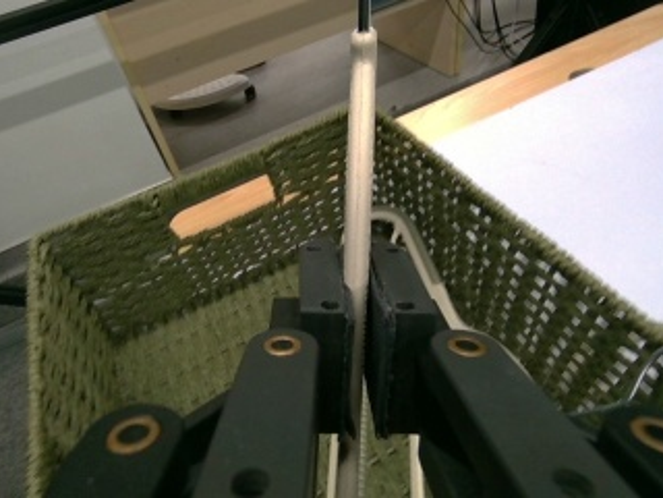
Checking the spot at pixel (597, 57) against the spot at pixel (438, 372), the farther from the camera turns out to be the spot at pixel (597, 57).
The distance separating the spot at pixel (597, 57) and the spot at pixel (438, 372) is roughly 68.9 centimetres.
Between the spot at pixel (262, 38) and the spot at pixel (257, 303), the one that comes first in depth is the spot at pixel (257, 303).
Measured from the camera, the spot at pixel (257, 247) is 37.4 centimetres away.
